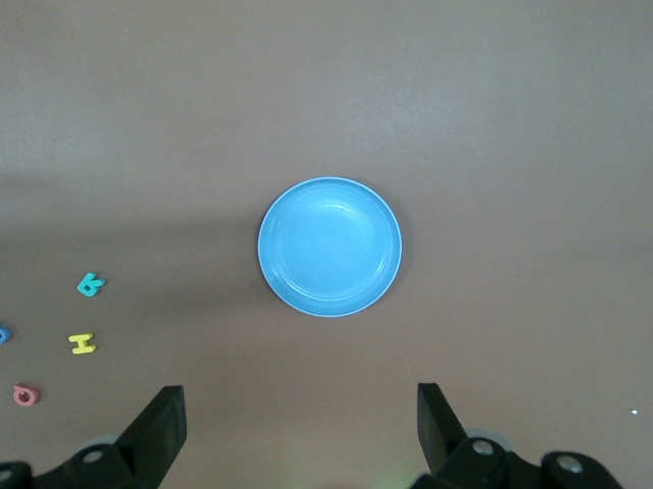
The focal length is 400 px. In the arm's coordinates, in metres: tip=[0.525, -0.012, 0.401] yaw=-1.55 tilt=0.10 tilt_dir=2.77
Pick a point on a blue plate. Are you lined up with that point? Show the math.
Blue plate: at (330, 236)
Spot straight below the gripper: (328, 230)
Offset right in the picture ≈ 0.002 m
Offset up in the picture ≈ -0.009 m
Picture right, in the arm's axes = (cos(yaw), sin(yaw)) = (cos(-1.55), sin(-1.55)) = (0.021, -1.000)
Picture up, in the arm's axes = (-sin(yaw), cos(yaw)) = (1.000, 0.021)
Move = offset right × picture right + offset up × picture up = 0.002 × (0.021, -1.000) + (-0.009) × (1.000, 0.021) = (-0.009, -0.002) m
New position = tip + move = (0.525, -0.012) + (-0.009, -0.002) = (0.516, -0.014) m
Distance to move = √((-0.009)² + (-0.002)²) = 0.009 m
Lined up (within 0.02 m)? 0.009 < 0.02, so yes
